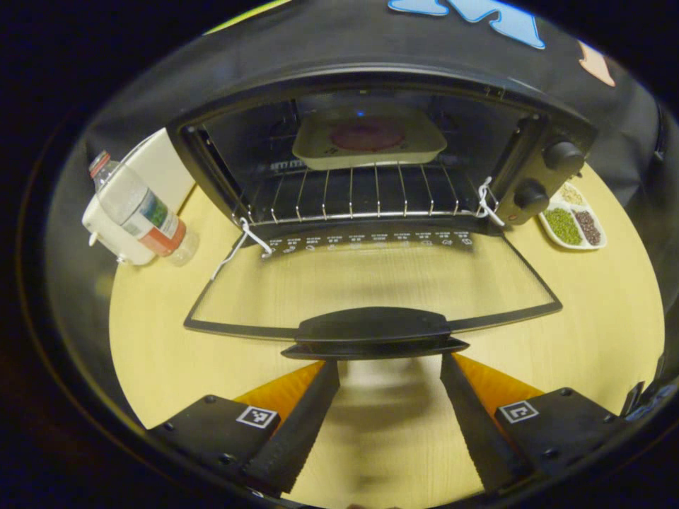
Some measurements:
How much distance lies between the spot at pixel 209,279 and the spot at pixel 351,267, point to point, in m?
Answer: 0.181 metres
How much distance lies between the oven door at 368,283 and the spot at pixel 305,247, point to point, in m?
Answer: 0.081 metres
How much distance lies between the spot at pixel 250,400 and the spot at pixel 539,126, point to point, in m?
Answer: 0.287 metres
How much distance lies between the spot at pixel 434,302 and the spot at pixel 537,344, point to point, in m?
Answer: 0.130 metres
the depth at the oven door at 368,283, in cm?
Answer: 21.1 centimetres
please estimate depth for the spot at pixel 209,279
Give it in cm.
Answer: 24.9 centimetres
